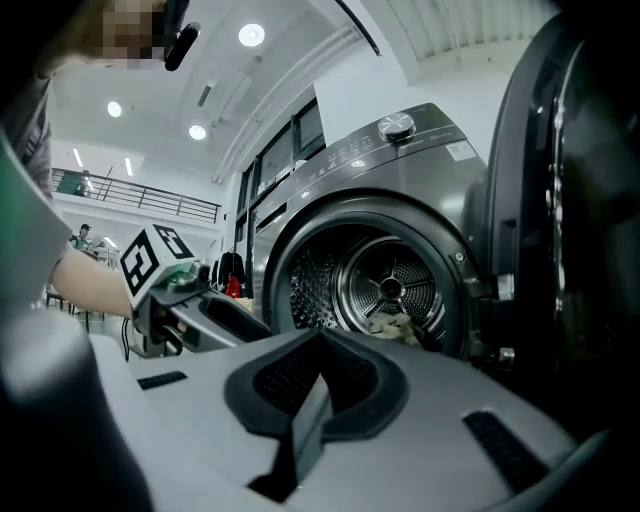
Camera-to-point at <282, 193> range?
Approximately 0.402 m.
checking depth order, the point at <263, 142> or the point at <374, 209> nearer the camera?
The point at <374, 209>.
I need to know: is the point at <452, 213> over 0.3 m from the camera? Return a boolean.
False
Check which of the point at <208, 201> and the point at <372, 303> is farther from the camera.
The point at <208, 201>.
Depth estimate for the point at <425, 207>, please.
Approximately 0.183 m.
